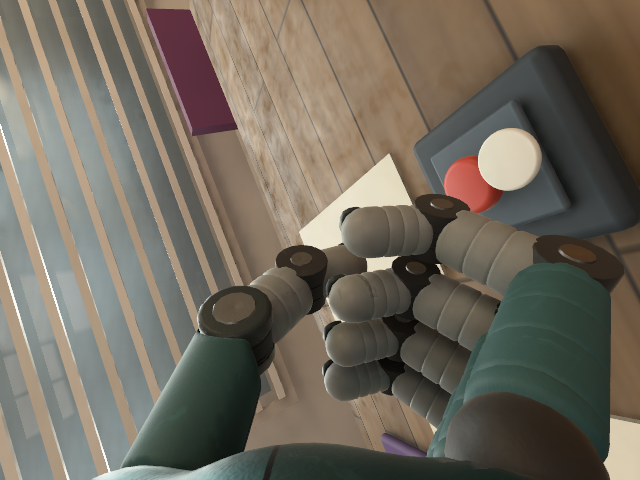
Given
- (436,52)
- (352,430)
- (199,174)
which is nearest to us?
(436,52)

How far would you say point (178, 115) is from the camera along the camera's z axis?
126.0 cm

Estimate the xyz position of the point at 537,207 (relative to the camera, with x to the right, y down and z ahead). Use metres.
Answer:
(0.127, -0.019, 0.184)

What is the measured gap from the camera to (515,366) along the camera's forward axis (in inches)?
1.88

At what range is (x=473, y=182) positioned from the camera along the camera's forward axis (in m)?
0.190

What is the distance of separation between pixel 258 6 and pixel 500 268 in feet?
1.720

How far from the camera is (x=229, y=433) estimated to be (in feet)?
0.237

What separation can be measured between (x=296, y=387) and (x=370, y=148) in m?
1.162

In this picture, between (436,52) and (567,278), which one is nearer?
(567,278)

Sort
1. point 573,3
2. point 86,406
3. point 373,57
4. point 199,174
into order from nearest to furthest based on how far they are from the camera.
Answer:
1. point 573,3
2. point 373,57
3. point 86,406
4. point 199,174

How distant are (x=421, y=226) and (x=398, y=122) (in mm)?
239

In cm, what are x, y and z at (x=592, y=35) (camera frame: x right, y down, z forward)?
(14.5, -10.9, 16.7)

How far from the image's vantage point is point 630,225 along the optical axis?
159 millimetres

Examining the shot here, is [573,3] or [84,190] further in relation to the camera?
[84,190]

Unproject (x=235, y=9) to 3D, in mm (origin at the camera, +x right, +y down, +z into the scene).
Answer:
(-139, -379, 518)

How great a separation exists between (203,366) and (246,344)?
0.013 m

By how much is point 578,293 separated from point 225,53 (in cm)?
70.6

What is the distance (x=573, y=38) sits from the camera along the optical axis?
174mm

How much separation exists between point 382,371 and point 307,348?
126.4 cm

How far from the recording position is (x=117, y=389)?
93.0 cm

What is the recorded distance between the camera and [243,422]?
77mm

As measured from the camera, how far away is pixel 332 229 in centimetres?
45.8

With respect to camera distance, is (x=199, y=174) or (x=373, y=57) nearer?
(x=373, y=57)
